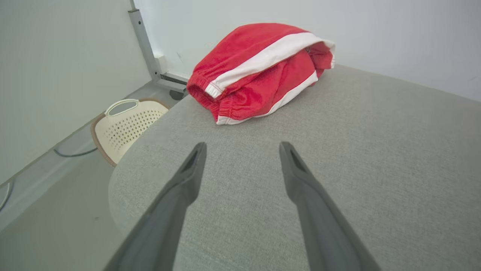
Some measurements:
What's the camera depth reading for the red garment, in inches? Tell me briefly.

10.4 in.

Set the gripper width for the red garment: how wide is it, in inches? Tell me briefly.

8.0 in, roughly.

